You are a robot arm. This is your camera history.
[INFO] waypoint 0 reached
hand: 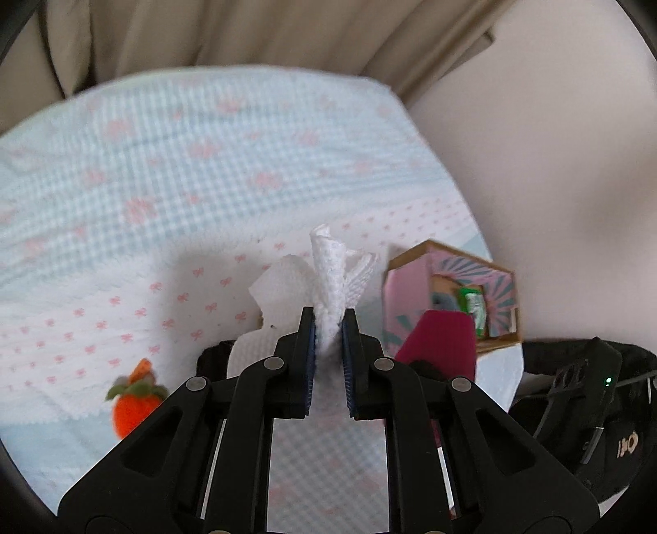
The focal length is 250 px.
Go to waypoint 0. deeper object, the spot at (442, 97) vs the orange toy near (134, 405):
spot at (442, 97)
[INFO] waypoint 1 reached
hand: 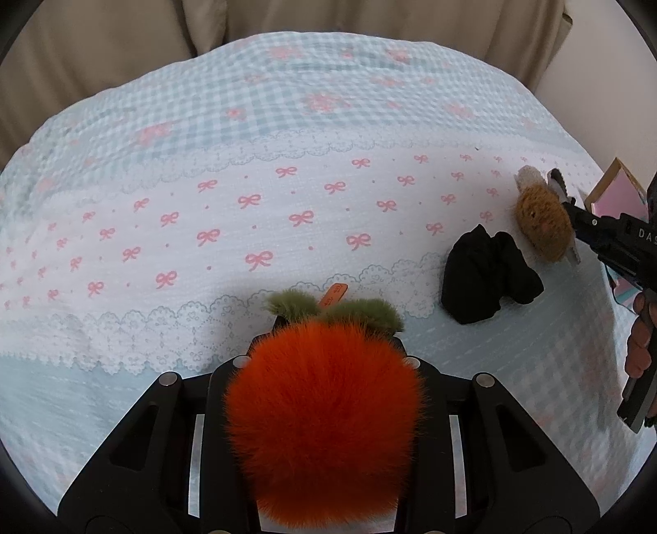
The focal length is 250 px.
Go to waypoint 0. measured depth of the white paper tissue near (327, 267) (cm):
12.7
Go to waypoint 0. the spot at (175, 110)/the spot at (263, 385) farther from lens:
spot at (175, 110)
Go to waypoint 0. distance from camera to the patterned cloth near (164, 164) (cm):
31.4
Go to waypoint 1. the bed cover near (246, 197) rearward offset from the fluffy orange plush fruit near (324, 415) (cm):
11.7
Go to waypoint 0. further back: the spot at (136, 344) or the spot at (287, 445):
spot at (287, 445)
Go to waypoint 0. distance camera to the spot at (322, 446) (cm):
28.4
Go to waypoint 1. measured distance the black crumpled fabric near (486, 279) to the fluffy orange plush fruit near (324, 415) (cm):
13.0
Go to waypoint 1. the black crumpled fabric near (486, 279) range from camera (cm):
13.5
